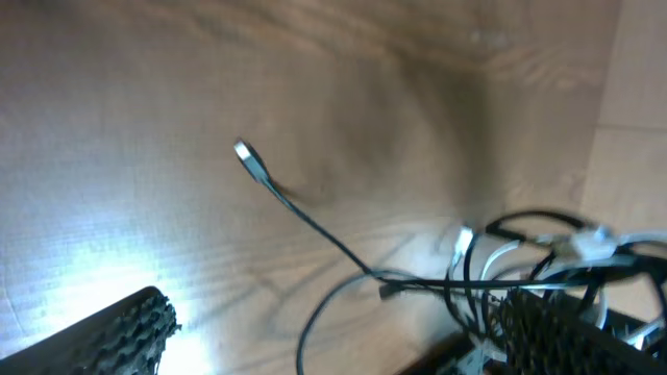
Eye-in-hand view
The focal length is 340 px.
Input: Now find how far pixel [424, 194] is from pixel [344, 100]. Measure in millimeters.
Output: They're about 161 millimeters apart.
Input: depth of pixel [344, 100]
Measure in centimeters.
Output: About 28.8 centimeters.
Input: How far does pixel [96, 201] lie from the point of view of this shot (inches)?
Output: Close to 7.6 inches.
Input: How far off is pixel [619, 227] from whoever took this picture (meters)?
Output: Depth: 0.720 meters.
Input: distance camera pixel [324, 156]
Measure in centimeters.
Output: 28.8 centimeters.
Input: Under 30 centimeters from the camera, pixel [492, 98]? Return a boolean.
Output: False
